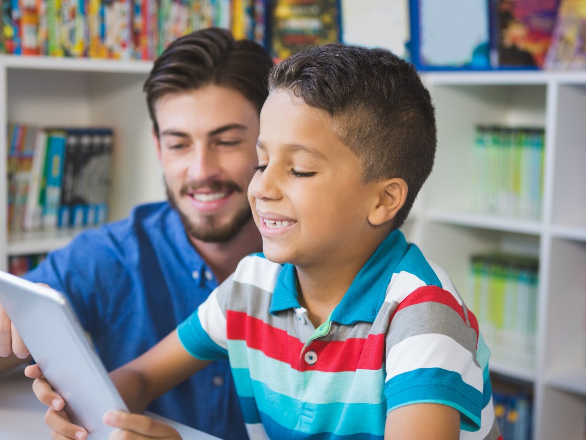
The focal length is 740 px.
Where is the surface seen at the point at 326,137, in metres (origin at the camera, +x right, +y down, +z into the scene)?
(0.04, -0.11, 0.96)

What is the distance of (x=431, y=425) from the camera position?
81cm

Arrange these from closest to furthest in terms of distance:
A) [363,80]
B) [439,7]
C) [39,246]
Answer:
[363,80] → [39,246] → [439,7]

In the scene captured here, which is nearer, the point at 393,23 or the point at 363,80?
the point at 363,80

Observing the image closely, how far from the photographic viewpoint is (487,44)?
2314 millimetres

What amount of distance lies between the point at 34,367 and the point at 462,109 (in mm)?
1837

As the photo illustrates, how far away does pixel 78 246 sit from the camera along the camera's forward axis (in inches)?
54.7

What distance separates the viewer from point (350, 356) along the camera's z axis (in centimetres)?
96

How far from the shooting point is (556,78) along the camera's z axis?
204 cm

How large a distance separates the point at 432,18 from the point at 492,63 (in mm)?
250

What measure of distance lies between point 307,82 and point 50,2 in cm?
126

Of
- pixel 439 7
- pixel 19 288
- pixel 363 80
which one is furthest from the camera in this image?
pixel 439 7

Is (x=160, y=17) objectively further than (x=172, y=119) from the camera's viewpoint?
Yes

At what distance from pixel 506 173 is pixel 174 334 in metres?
1.56

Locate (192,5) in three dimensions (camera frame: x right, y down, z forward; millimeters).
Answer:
(-300, -641, 2215)

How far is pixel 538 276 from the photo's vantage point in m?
2.34

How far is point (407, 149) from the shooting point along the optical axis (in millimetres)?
1017

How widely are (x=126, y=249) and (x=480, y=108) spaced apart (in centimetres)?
151

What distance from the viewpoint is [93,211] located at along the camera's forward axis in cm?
223

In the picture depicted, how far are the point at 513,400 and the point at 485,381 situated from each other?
1.46 m

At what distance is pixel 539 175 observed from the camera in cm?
232

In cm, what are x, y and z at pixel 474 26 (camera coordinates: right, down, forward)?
(56, -60, 233)

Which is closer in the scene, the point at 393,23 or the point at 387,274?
the point at 387,274
